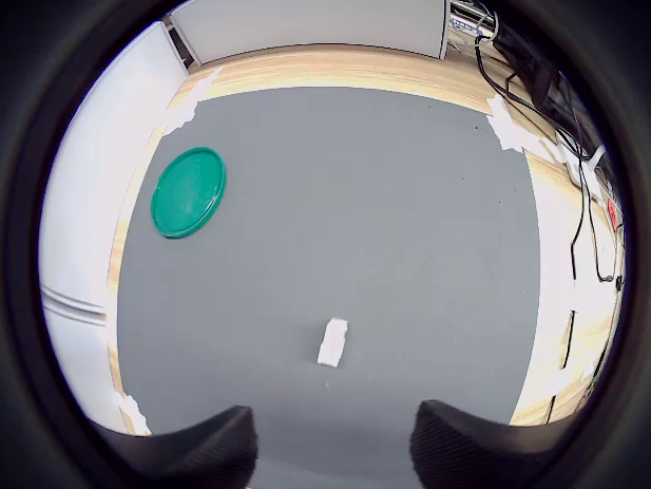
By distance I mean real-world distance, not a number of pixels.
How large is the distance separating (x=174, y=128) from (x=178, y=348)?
0.775 feet

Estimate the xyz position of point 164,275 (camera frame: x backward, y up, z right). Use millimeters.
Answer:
(-219, -25, -140)

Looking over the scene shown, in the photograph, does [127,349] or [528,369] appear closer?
[528,369]

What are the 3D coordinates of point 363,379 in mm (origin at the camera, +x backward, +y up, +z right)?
(-179, -89, 25)

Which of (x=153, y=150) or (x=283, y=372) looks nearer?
(x=283, y=372)

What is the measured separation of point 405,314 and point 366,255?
0.05 metres

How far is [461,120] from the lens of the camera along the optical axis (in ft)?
0.73

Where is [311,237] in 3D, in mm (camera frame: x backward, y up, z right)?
(-209, 5, -9)

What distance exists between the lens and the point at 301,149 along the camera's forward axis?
23.0 cm

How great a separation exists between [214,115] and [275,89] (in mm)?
69

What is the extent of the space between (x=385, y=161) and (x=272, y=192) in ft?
0.29

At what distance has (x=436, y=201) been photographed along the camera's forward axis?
8.04 inches

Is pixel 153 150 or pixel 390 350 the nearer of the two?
pixel 390 350

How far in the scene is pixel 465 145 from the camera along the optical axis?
214mm

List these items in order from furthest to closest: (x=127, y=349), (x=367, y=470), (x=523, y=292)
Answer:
(x=127, y=349), (x=523, y=292), (x=367, y=470)

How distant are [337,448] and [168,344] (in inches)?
6.32

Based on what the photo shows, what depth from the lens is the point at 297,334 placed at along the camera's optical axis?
193 millimetres

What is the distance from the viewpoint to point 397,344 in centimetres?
18.2

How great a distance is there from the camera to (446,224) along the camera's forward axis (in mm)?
199

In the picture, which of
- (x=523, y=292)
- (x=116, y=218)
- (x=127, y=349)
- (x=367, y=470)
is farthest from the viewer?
(x=116, y=218)

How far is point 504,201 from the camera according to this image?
197 millimetres

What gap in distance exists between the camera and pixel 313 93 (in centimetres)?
24.7

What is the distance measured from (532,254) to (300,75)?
0.917ft
